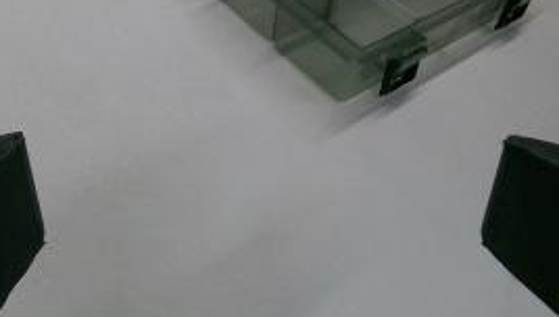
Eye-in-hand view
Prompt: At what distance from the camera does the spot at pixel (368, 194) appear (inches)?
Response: Around 9.2 inches.

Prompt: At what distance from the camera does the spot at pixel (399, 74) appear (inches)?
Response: Around 10.5 inches.

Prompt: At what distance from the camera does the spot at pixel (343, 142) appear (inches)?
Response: Around 10.0 inches.

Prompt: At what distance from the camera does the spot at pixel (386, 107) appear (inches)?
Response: Around 10.9 inches.

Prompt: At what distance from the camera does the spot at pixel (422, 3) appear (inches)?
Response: Around 12.2 inches.

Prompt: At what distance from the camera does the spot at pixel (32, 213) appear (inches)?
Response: Around 3.2 inches.

